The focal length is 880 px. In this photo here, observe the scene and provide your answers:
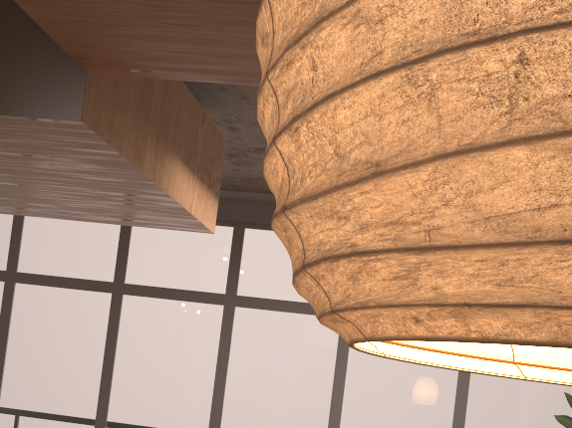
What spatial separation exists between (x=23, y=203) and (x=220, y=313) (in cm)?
276

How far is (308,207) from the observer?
0.32 meters

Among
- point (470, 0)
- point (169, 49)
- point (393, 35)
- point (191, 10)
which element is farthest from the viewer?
point (169, 49)

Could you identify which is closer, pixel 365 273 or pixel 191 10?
pixel 365 273

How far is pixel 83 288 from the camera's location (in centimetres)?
779

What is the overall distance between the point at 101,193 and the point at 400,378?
11.7 ft

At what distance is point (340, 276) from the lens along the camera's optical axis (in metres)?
0.32

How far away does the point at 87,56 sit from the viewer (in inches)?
124

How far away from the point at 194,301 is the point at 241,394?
0.91m

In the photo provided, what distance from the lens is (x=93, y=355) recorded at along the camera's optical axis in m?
7.66

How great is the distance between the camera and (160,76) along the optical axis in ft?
10.7

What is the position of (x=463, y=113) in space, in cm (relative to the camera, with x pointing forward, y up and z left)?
(26, 3, -5)

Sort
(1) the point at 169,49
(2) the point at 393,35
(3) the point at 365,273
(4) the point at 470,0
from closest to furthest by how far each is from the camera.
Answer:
(4) the point at 470,0 → (2) the point at 393,35 → (3) the point at 365,273 → (1) the point at 169,49

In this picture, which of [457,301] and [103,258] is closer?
[457,301]

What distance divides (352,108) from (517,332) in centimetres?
9

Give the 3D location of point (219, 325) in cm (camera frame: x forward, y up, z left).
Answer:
(755, -96, 57)

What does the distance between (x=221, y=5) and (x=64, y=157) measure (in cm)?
154

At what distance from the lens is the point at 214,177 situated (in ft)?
17.3

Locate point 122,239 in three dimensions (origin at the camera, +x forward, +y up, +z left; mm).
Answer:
(7836, -227, 1452)

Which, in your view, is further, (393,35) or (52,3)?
(52,3)

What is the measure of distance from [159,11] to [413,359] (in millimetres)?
2365

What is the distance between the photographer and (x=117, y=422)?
24.6 ft

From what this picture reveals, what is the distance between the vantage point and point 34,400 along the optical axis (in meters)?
7.65
